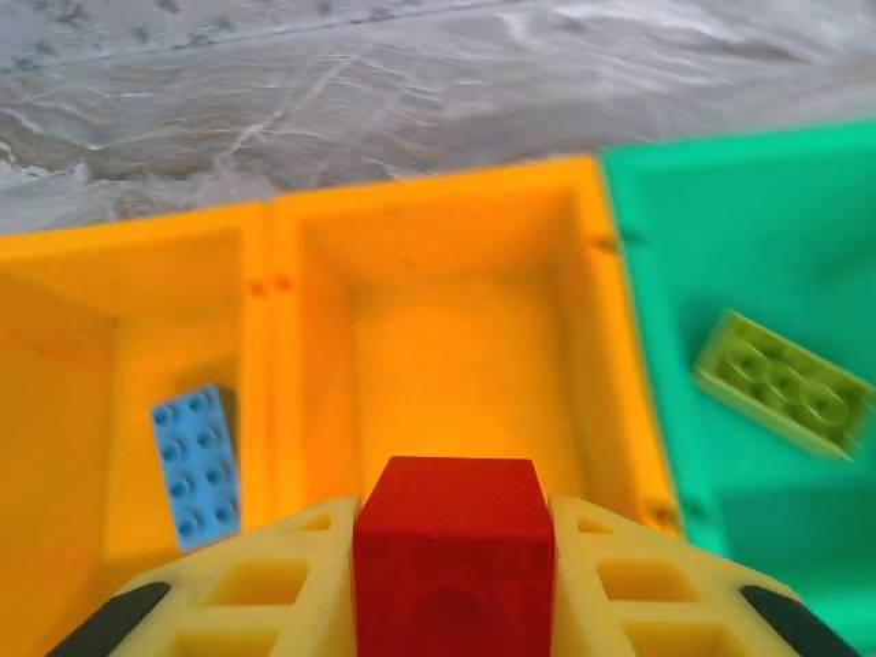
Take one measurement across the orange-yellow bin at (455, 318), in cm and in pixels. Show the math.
Real size ≈ 12.0 cm
Edge pixels: (273, 333), (637, 343)
Size in pixels = √((637 − 273)² + (343 − 333)²) = 364 px
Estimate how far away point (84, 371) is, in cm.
24.1
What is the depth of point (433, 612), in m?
0.074
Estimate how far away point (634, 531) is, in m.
0.077
